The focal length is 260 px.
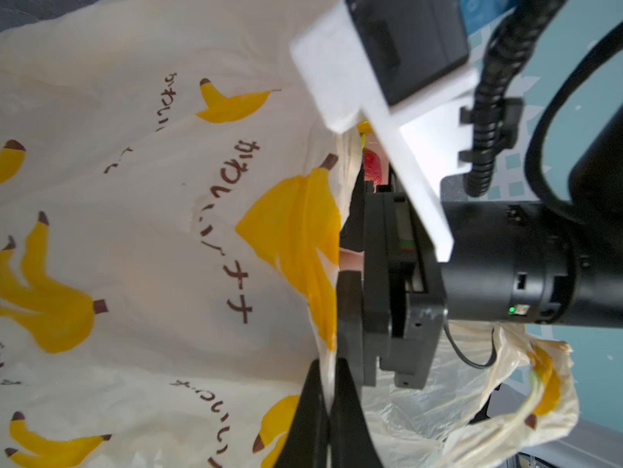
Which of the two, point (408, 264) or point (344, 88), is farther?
point (408, 264)

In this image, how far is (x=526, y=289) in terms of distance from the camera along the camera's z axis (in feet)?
0.345

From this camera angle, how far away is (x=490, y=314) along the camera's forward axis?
0.371 ft

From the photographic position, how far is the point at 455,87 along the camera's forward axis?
0.067 metres

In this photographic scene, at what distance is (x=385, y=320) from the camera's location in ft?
0.289

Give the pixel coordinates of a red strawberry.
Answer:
(372, 170)

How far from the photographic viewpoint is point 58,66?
0.190 meters

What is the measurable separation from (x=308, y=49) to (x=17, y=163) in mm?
226

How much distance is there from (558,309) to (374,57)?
0.403 feet

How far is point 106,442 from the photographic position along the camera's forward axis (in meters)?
0.145

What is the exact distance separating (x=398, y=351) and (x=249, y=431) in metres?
0.090

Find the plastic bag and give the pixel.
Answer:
[151, 243]

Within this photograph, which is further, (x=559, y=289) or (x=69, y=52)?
(x=69, y=52)

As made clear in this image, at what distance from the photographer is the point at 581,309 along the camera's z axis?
10.2 cm

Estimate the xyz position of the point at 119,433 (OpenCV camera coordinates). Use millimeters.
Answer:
(-99, 96, 145)

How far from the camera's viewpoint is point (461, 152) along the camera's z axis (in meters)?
0.097

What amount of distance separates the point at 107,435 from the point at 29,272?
0.091 meters

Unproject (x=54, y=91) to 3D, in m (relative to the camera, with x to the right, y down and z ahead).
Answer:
(-0.182, -0.095, 0.194)

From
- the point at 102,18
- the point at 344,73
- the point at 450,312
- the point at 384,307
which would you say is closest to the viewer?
the point at 344,73
